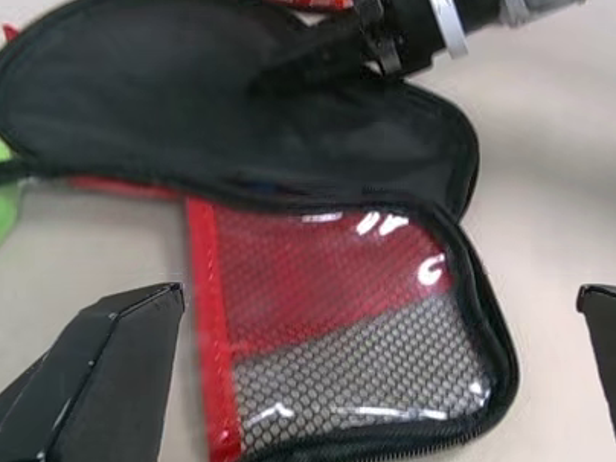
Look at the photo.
Question: How far is pixel <144, 256> from me, looking through this camera in centimeters?
Answer: It's 26.4 cm away.

Question: Report the depth value at pixel <388, 131>. Answer in centimeters.
Answer: About 32.9 cm.

Question: From the camera, how far is pixel <90, 2> in centimeters?
Answer: I'd estimate 39.8 cm.

Question: Using depth, how far is pixel <249, 458> from pixel <44, 235> in centimeters?
Answer: They're about 14.1 cm apart.

